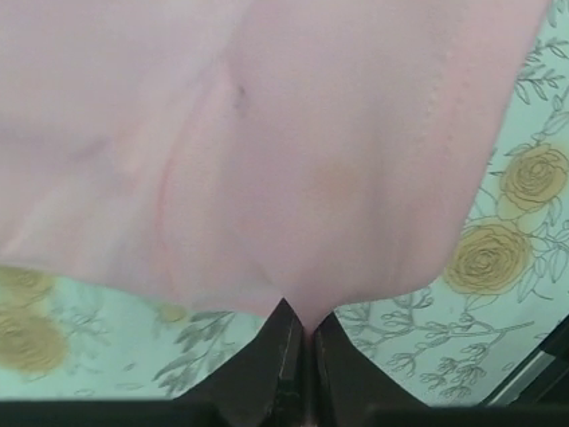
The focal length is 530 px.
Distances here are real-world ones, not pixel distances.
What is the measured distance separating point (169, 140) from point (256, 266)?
0.191ft

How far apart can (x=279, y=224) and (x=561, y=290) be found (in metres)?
0.137

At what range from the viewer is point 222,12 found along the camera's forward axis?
177mm

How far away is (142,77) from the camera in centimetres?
18.9

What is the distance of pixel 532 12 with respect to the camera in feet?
0.542

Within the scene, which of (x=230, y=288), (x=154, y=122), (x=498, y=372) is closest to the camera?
(x=154, y=122)

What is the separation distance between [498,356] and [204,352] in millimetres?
145

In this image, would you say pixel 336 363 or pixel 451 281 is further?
pixel 451 281

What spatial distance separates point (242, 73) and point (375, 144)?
5.1 cm

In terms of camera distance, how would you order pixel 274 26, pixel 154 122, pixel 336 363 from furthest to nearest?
pixel 154 122
pixel 274 26
pixel 336 363

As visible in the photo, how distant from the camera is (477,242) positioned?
8.73 inches

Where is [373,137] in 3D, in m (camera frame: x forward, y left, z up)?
(0.179, -0.030, 0.026)

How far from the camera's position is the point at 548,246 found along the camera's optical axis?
0.726 ft

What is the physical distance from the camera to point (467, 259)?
0.226 meters

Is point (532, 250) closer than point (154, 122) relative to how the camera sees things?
No

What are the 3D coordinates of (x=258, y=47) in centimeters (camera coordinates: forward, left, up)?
(17.8, 0.8, 5.5)

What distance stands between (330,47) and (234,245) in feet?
0.265

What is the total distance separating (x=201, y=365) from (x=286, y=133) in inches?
5.30

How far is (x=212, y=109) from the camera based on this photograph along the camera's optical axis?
0.618 ft

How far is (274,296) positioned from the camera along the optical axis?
0.224m

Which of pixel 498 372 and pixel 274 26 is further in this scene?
pixel 498 372

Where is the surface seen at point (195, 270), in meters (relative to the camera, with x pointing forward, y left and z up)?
(0.212, 0.035, -0.023)

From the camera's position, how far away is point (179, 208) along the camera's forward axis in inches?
7.99
